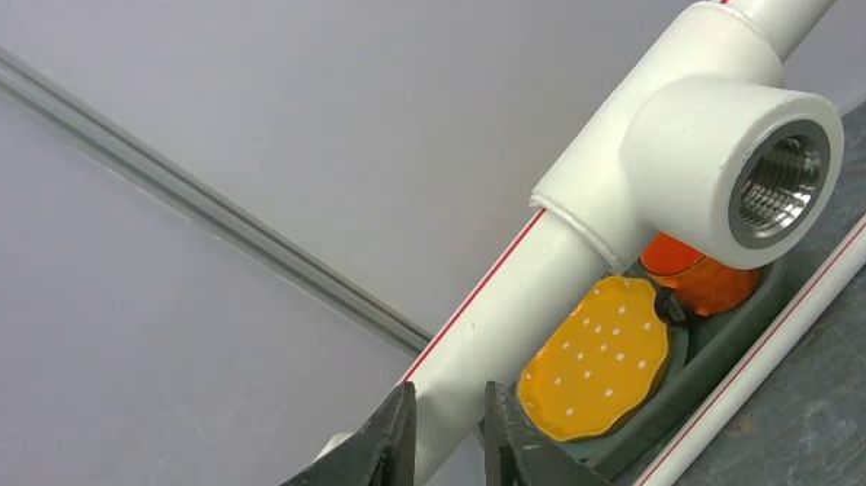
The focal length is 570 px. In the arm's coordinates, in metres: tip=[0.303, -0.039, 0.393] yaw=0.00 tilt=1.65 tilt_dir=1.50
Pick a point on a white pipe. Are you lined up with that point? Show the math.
White pipe: pixel (469, 335)
Where the gripper would land if it went straight down: (451, 396)
Error right in the picture ≈ 0.012 m
Error up in the picture ≈ 0.010 m
Picture right, in the arm's axes = (cos(yaw), sin(yaw)) = (cos(0.00), sin(0.00)) = (1.000, 0.000)
Picture up, in the arm's axes = (-sin(yaw), cos(yaw)) = (0.000, 1.000)
Move = error right · picture right + error up · picture up = 0.012 · (1.000, 0.000) + 0.010 · (0.000, 1.000) = (0.012, 0.010) m
Goal = tip + move = (0.303, -0.039) + (0.012, 0.010) = (0.315, -0.029) m
Distance to move = √(0.012² + 0.010²) = 0.016 m
Lined up (within 0.02 m)? 0.016 < 0.02, so yes
